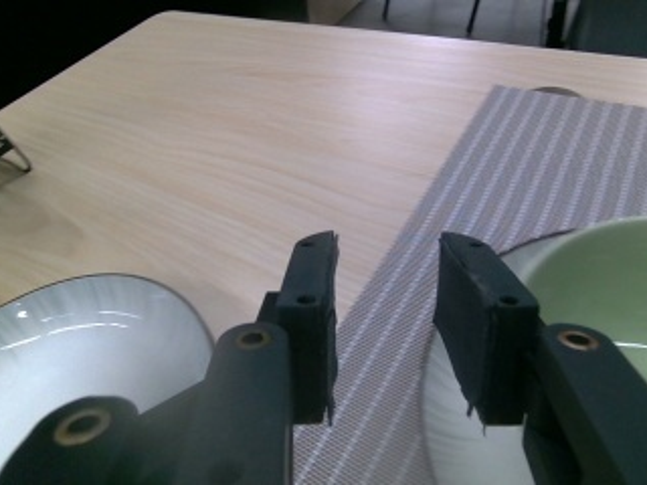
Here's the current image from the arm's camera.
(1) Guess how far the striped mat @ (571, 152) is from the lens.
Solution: About 29.1 cm.
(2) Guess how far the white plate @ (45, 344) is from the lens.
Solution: About 25.4 cm.
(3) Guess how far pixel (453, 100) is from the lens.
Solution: About 35.6 cm.
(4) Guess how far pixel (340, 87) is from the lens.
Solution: About 40.3 cm.
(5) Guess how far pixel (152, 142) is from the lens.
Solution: About 40.7 cm.
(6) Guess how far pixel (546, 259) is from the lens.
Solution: About 15.8 cm.
